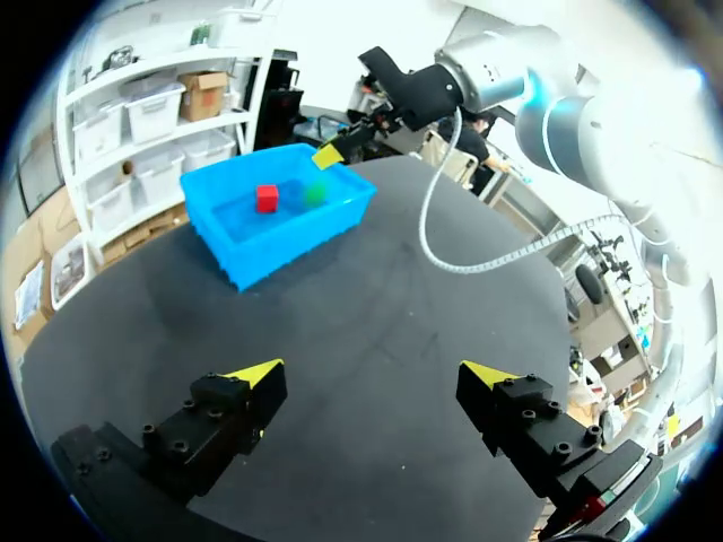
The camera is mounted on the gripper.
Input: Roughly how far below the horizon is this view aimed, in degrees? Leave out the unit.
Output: 45
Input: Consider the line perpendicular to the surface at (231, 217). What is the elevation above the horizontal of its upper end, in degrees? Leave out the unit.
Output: 88
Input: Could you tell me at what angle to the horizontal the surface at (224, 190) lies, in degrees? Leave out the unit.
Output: 86
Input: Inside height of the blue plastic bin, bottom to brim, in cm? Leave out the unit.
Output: 6.9
